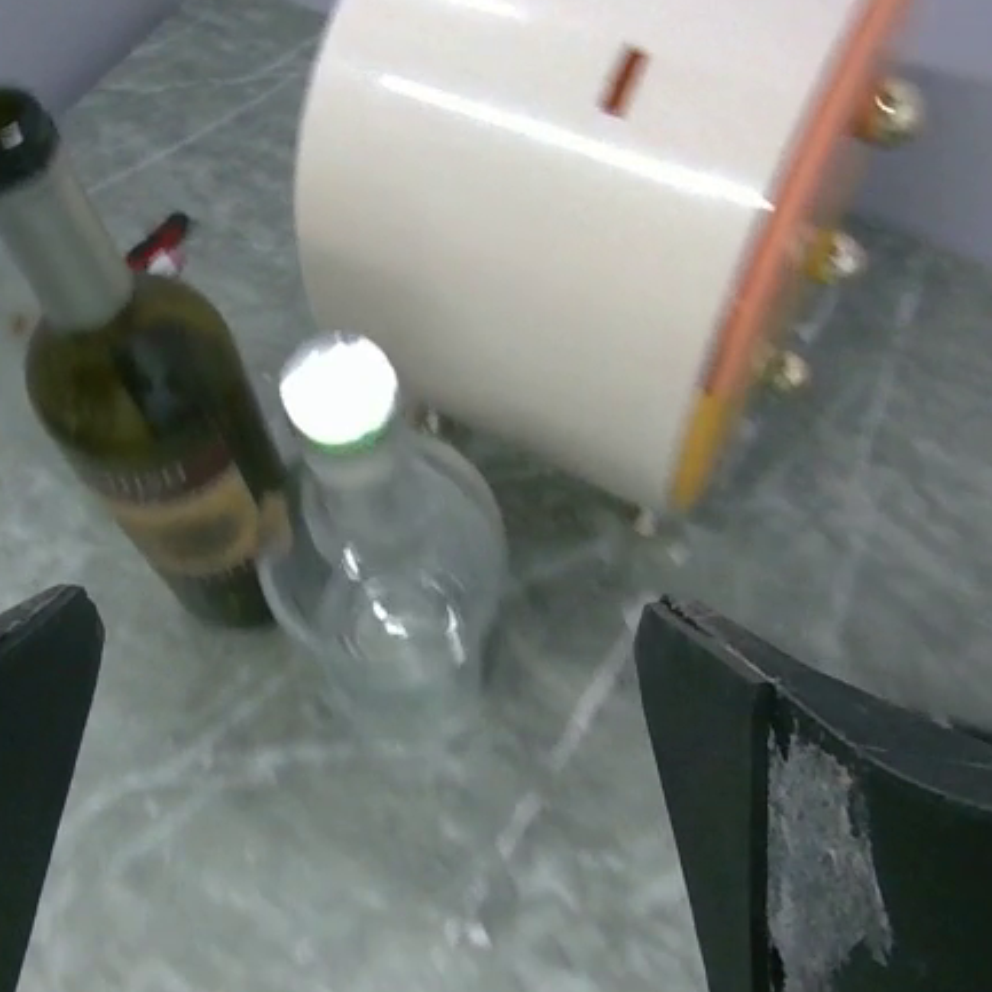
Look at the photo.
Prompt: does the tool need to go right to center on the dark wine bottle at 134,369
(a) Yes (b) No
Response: (b) No

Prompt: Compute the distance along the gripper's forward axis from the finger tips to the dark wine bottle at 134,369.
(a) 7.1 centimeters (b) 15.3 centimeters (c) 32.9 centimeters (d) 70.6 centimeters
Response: (b) 15.3 centimeters

